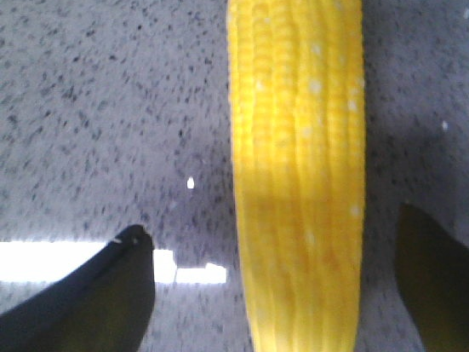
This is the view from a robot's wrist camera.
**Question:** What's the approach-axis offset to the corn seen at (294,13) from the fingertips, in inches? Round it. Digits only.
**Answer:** 2

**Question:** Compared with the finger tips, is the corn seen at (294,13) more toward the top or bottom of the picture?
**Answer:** Top

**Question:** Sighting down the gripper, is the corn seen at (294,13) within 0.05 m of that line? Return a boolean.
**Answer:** False

